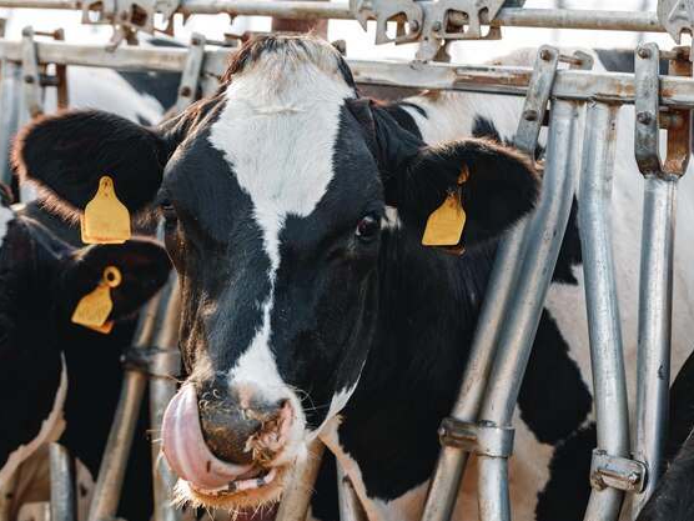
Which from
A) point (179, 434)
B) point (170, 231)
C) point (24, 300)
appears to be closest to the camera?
point (179, 434)

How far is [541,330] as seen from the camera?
3806mm

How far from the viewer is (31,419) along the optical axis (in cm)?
434

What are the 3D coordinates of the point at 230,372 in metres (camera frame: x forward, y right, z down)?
(2.77, -0.25, 0.24)

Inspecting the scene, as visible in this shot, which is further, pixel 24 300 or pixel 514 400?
pixel 24 300

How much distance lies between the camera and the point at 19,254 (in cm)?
432

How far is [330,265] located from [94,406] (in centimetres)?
183

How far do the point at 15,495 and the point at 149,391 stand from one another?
0.92 meters

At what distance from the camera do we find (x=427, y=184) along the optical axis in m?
3.35

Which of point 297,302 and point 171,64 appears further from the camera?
point 171,64

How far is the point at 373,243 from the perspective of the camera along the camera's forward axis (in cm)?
319

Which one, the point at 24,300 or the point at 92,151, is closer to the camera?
the point at 92,151

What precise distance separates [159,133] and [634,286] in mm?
1487

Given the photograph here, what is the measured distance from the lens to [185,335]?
3.24 metres

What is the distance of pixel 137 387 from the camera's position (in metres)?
4.32

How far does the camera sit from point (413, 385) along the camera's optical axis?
366 centimetres

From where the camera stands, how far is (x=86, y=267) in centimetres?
429

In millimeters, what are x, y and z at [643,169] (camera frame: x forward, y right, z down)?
(3365, 766, -236)

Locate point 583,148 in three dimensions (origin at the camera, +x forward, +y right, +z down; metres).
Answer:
(3.51, 0.64, -0.30)

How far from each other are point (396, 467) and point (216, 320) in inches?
39.4

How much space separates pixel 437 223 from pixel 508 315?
0.36 m

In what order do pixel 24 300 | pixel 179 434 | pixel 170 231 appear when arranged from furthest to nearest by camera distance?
pixel 24 300
pixel 170 231
pixel 179 434

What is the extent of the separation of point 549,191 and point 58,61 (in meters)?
2.10
